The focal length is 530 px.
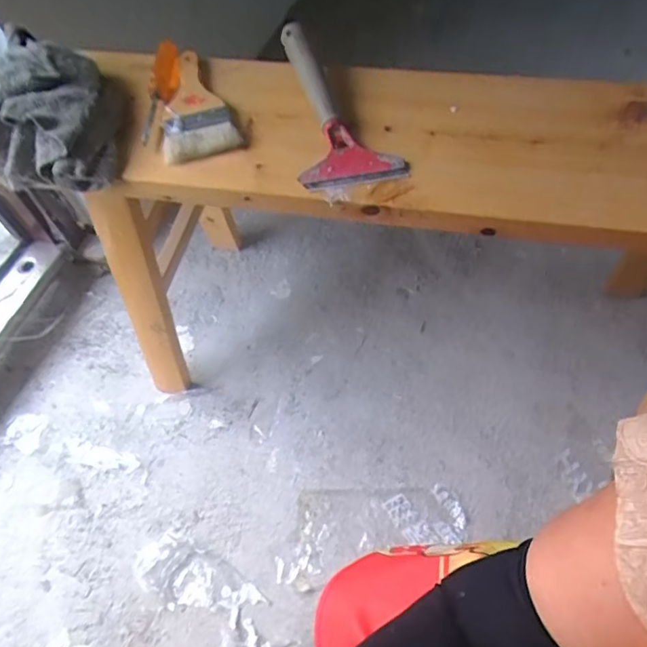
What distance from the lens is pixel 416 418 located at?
82.2 cm

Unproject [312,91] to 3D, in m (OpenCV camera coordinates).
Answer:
(-0.011, -0.234, 0.536)

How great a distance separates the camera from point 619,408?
792mm

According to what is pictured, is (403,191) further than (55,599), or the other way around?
(55,599)

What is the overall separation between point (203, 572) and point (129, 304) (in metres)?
0.374

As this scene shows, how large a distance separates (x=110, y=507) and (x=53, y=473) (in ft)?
0.364

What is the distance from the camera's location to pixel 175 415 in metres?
0.850

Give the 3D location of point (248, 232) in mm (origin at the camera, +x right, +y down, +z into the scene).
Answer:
(-141, -171, 1003)

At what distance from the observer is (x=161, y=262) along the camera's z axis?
756mm

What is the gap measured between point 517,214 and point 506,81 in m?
0.183

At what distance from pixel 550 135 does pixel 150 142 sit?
405 millimetres

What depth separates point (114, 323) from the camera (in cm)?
95.3

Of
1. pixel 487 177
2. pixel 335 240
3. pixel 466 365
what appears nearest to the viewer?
pixel 487 177

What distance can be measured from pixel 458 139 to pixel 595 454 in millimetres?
507

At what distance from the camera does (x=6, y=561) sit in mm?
746

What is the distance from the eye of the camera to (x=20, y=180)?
0.529m

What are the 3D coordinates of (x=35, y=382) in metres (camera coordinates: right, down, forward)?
(-0.483, 0.099, 0.897)

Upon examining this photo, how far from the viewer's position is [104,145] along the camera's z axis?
0.533 meters

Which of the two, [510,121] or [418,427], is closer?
[510,121]

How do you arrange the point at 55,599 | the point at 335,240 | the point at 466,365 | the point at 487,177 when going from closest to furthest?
the point at 487,177 → the point at 55,599 → the point at 466,365 → the point at 335,240

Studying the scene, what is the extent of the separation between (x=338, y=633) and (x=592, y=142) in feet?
1.723

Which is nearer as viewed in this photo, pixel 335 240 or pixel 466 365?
pixel 466 365

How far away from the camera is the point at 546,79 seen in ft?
1.897
